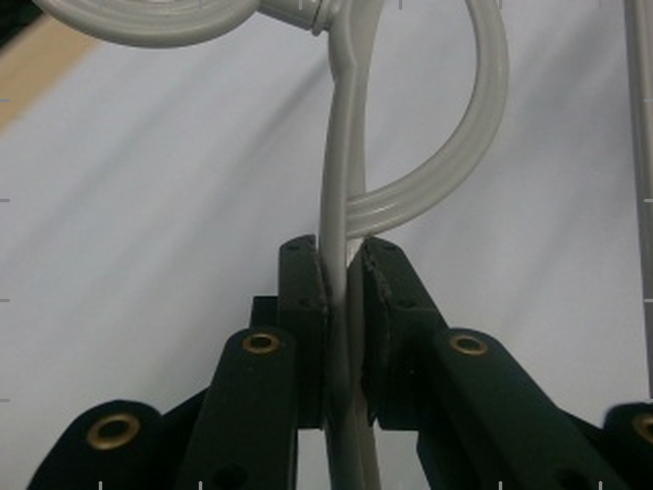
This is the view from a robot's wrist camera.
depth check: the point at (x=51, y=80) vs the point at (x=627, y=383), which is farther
The point at (x=51, y=80)

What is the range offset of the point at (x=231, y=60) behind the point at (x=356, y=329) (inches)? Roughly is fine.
9 in

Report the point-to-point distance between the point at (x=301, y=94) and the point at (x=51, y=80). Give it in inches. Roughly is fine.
8 in

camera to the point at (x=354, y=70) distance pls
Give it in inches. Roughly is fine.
4 in

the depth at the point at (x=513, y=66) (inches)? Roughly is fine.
12 in

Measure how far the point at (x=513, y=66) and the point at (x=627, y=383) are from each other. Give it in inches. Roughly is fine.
8 in

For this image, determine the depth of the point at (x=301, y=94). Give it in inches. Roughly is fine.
12 in

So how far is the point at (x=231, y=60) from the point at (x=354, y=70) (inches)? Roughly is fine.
9 in

